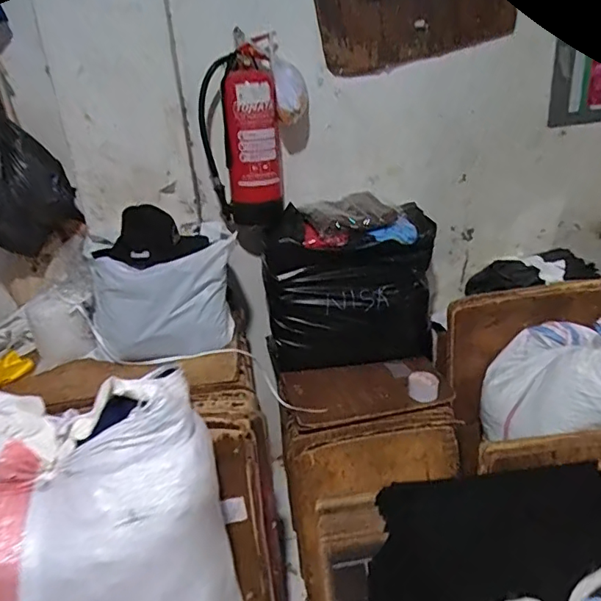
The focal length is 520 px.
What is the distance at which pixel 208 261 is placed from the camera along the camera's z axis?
131.8cm

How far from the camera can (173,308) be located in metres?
1.304

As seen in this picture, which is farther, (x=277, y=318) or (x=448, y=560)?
(x=277, y=318)

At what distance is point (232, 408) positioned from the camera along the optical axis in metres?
1.202

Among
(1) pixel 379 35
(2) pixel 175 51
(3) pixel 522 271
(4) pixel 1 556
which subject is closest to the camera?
(4) pixel 1 556

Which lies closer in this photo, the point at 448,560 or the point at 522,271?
the point at 448,560

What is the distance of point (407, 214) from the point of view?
59.91 inches

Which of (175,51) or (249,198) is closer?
(175,51)

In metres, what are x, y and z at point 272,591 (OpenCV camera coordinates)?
(-0.067, 0.690, 1.236)

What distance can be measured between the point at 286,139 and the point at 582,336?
103.7 cm

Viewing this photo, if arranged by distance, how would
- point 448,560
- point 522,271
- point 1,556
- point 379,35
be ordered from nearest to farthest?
point 1,556, point 448,560, point 379,35, point 522,271

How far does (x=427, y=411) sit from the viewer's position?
144.7 centimetres

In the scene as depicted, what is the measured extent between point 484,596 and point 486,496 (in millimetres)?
208

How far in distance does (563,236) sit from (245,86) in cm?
133.9

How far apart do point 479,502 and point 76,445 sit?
33.17 inches

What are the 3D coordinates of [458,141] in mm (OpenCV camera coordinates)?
(537, -542, 1771)

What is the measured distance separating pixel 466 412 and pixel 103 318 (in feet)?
3.553

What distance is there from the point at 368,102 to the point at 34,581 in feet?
4.938

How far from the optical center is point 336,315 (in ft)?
5.206

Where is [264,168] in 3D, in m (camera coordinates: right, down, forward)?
(-0.109, -0.396, 1.563)

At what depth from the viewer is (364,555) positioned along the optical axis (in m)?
1.067

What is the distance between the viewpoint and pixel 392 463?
1.431 meters

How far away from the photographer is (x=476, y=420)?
1.587 m
